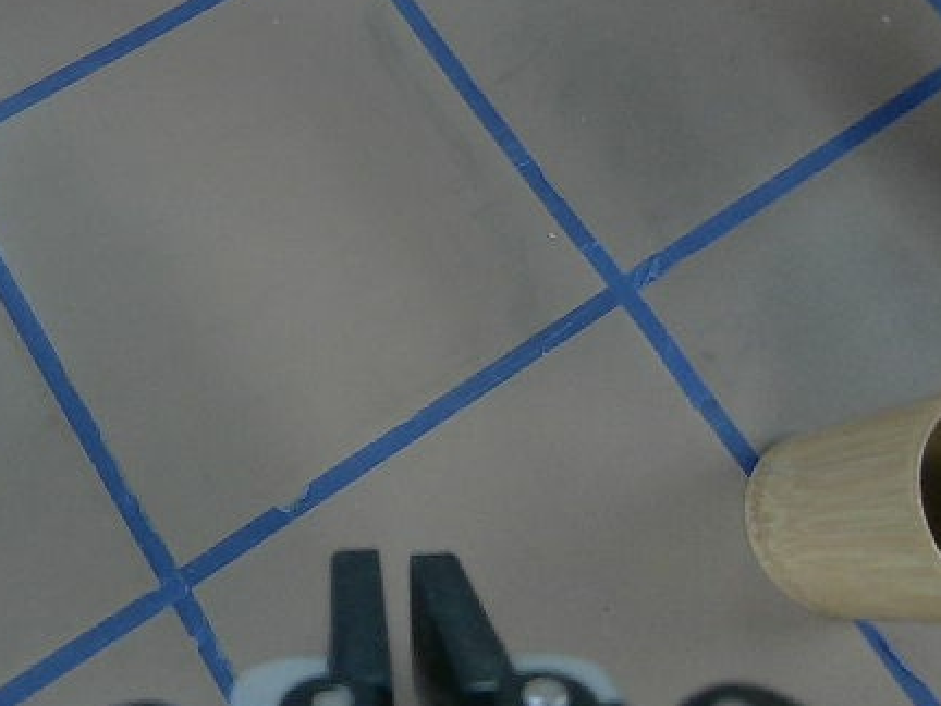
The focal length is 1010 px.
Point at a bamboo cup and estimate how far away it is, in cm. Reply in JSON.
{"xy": [883, 513], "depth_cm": 34.3}
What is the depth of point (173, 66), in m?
0.507
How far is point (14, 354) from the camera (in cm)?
46.1
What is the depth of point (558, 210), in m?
0.489
